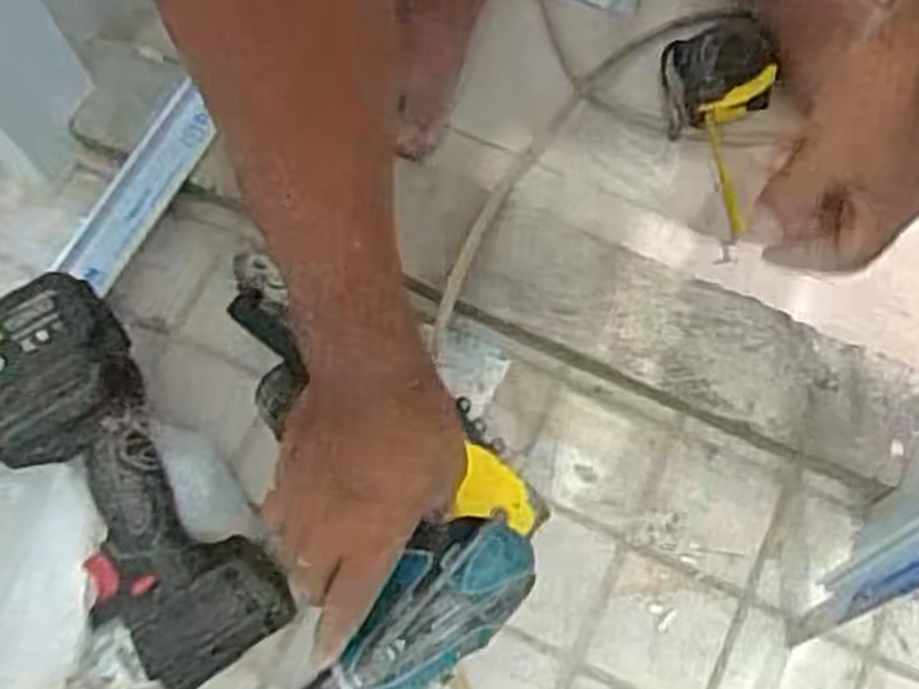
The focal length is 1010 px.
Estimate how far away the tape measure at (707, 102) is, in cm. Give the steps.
Edge pixels: (772, 46), (727, 241)
Physical size ≈ 15.0 cm
Apparent size = sqrt((772 - 727)^2 + (241 - 46)^2) = 200 px
Distance from the camera = focal length * physical size / apparent size = 1010 * 15.0 / 200 = 75.8 cm
